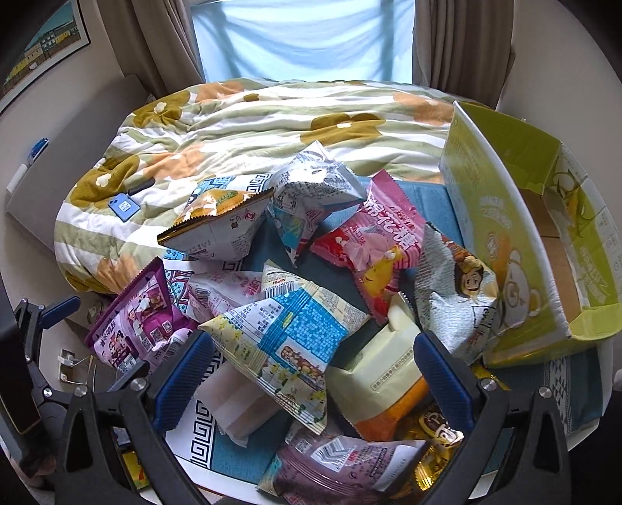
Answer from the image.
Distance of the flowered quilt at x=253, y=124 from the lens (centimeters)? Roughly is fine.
71cm
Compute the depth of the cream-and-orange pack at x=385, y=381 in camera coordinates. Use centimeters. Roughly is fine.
15cm
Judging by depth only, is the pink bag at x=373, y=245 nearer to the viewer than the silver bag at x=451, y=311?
Nope
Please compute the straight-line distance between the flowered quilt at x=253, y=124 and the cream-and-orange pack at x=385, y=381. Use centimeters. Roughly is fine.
84cm
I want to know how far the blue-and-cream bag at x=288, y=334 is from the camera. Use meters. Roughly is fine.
0.15m
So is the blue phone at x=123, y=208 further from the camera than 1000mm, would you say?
Nope
